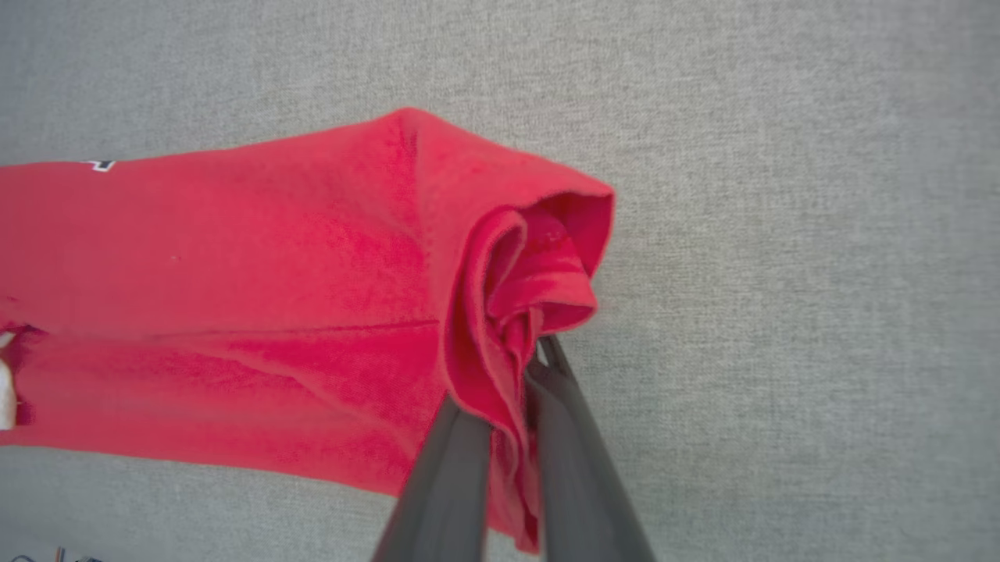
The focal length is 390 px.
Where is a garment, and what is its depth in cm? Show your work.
Position in the image: (262, 291)
Opposite edges: (251, 468), (319, 133)
Apparent size = √((319 - 251)² + (468 - 133)²) = 342 px
Physical size ≈ 14.6 cm
Distance = focal length · physical size / apparent size = 390 · 14.6 / 342 = 16.6 cm
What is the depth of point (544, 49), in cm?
14.0
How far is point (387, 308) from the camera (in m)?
0.14
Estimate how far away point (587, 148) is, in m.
0.14
